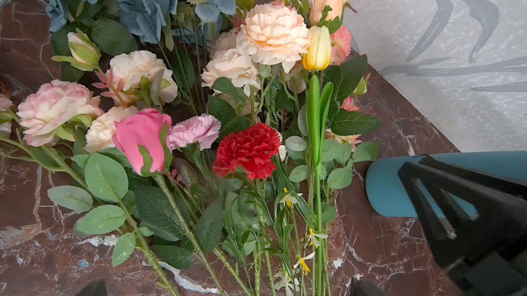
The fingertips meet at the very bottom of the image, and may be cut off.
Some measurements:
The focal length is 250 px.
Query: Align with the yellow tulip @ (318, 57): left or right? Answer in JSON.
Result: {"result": "right"}
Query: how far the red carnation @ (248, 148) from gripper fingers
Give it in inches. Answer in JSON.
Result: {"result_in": 6.3}
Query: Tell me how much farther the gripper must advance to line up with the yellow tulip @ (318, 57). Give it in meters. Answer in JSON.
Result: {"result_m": 0.225}
